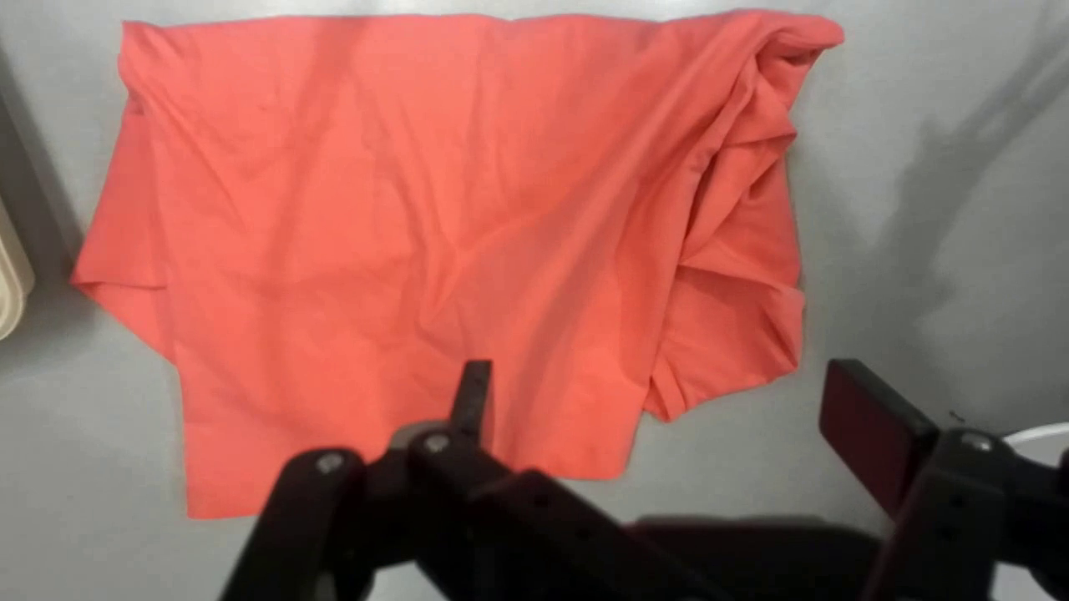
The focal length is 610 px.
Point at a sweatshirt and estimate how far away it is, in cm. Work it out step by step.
Pixel: (402, 234)
Opposite edges: (74, 270), (798, 259)
Span in pixels = √((798 - 74)² + (270 - 259)²) = 724 px
True span ≈ 41.9 cm
Distance = focal length × true span / span in pixels = 610 × 41.9 / 724 = 35.3 cm
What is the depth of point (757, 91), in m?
0.313
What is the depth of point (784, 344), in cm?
36.1
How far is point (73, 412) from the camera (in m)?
0.385
